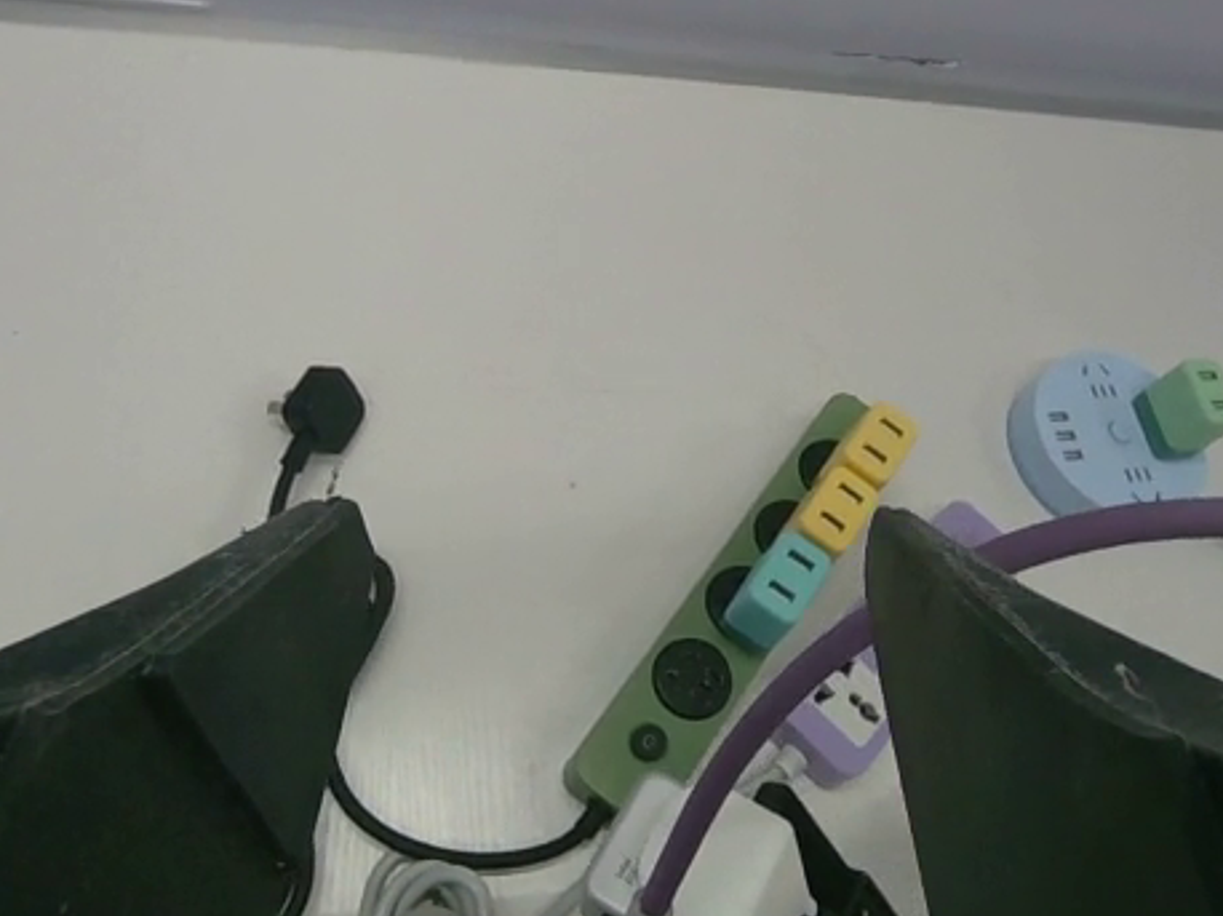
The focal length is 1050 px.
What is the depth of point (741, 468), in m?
0.56
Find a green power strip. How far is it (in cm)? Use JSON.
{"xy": [660, 727], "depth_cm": 45.4}
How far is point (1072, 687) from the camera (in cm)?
8.1
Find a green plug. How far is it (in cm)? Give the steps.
Location: (1186, 407)
Opposite edges: (1169, 371), (1205, 443)
Apparent size = sqrt((1205 - 1169)^2 + (443 - 371)^2) = 80 px
True size ≈ 4.3 cm
Depth = focal length * true size / apparent size = 1050 * 4.3 / 80 = 56.4 cm
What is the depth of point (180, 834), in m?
0.09
